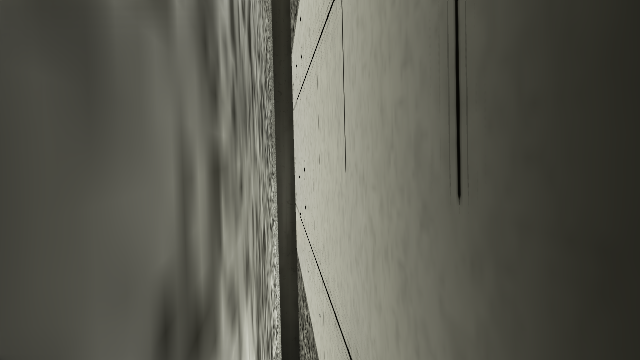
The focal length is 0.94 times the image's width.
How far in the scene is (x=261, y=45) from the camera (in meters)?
0.569

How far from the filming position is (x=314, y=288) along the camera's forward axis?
6.442 ft

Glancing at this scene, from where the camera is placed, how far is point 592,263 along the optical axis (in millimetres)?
208

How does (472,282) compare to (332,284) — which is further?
(332,284)

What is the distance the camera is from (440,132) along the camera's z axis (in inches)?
15.63

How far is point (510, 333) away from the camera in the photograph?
0.285m

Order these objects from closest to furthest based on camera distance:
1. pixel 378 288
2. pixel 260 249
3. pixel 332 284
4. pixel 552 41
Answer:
1. pixel 552 41
2. pixel 260 249
3. pixel 378 288
4. pixel 332 284

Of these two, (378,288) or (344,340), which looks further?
(344,340)

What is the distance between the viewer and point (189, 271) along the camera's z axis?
8.1cm

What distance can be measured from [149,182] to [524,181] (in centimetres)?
23.2

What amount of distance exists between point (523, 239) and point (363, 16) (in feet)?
1.670

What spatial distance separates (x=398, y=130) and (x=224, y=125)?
40.5 centimetres

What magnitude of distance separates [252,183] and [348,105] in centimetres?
62.8

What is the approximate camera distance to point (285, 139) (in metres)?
3.877

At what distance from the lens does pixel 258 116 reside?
410mm

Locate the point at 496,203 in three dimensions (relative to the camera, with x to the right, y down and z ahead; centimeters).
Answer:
(8.8, 1.2, 29.9)

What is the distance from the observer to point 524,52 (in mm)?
260

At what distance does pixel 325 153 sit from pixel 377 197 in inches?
27.67

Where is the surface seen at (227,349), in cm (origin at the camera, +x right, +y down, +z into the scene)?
(-2.0, 3.7, 13.2)

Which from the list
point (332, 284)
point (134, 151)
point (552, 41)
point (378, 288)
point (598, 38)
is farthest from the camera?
point (332, 284)

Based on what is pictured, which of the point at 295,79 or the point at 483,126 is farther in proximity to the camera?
the point at 295,79

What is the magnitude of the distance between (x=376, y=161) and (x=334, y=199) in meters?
0.514

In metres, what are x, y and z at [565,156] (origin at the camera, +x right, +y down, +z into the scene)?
(0.092, -0.009, 0.226)
